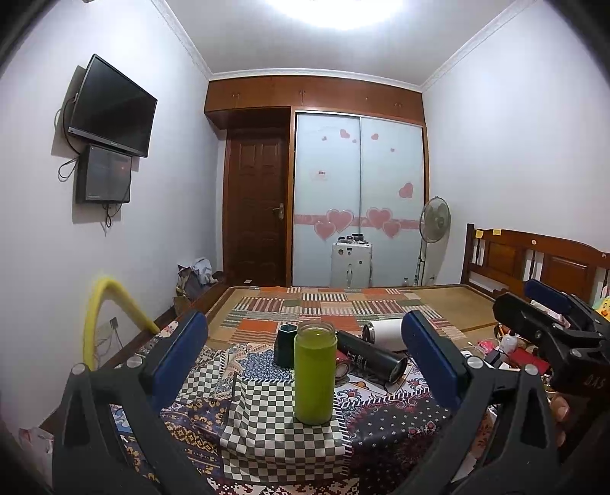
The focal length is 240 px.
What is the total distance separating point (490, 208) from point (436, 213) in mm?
550

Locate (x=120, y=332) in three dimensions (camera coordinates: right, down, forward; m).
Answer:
(-1.111, 0.522, 1.015)

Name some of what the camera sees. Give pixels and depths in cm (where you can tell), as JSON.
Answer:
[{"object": "green cup", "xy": [315, 375], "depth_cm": 28.3}, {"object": "dark hexagonal cup", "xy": [285, 345], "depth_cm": 46.6}, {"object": "patterned cloth", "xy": [267, 430], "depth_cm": 27.4}, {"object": "yellow foam tube", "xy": [92, 310]}, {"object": "patchwork mat", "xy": [328, 308], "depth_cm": 124.9}, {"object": "white cup", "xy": [385, 333], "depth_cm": 48.9}]

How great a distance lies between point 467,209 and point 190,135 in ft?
8.65

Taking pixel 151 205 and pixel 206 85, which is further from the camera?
pixel 206 85

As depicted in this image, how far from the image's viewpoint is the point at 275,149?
2.79 meters

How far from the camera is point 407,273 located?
2.43m

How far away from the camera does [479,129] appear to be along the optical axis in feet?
4.32

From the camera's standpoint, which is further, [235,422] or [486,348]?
[486,348]

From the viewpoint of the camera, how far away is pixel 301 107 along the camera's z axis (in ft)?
7.09

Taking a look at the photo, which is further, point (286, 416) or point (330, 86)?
point (330, 86)

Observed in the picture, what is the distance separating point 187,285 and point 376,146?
230.4 centimetres

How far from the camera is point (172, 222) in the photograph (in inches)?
68.95

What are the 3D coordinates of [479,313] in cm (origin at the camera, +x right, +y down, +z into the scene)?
(102.2, 39.6, 104.6)

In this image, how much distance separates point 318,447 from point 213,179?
2.94 m

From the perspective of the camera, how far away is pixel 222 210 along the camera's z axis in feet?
9.45

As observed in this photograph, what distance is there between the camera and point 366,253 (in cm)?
200.4

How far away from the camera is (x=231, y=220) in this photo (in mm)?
2909
